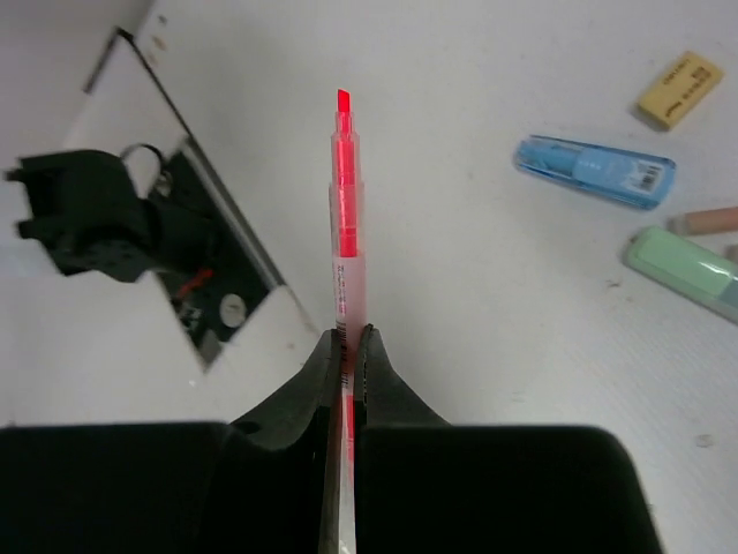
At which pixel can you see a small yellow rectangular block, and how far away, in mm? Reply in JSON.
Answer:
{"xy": [679, 89], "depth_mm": 230}

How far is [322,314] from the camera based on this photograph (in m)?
0.361

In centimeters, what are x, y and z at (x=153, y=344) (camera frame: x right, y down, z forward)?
(-22.8, 6.8, 47.6)

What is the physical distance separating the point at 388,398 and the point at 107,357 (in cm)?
54.0

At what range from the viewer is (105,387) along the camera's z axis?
526mm

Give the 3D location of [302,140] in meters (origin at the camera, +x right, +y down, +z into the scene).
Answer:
(-0.057, -0.117, 0.380)

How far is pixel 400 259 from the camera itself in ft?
1.066

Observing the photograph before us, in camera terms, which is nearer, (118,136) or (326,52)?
(326,52)

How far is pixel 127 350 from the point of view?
50.4 centimetres

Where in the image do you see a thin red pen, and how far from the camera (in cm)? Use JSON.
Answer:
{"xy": [344, 219], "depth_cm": 12.6}

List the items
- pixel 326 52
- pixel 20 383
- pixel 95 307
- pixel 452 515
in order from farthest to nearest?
pixel 20 383 > pixel 95 307 > pixel 326 52 > pixel 452 515

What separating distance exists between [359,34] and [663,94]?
222mm

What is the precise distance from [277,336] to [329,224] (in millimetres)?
105

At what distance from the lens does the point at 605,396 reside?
252mm

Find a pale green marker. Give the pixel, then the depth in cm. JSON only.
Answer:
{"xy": [686, 268], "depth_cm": 22.2}

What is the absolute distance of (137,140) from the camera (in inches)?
20.03

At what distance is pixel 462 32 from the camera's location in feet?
1.006

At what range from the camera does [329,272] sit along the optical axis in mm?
359

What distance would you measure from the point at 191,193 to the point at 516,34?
12.77 inches

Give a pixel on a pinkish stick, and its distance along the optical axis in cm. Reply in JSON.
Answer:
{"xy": [709, 219], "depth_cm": 22.5}
